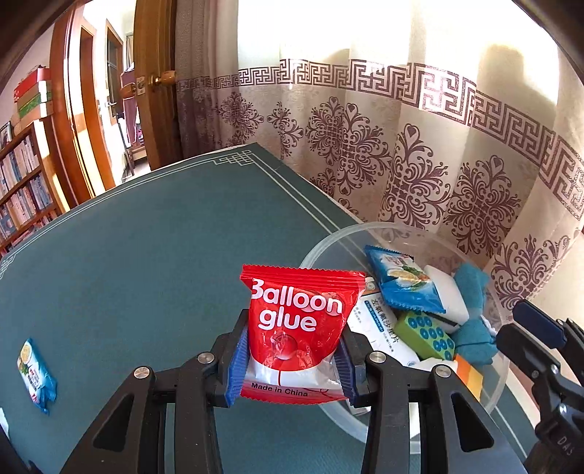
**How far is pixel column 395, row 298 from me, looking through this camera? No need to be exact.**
roughly 0.16 meters

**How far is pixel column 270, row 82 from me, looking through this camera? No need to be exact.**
roughly 0.42 meters

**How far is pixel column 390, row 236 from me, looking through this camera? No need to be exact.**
roughly 0.24 meters

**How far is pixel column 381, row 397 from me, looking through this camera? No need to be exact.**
roughly 0.05 meters

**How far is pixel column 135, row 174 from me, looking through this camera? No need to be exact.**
roughly 2.28 meters

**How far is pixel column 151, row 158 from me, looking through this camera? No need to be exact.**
roughly 0.54 meters

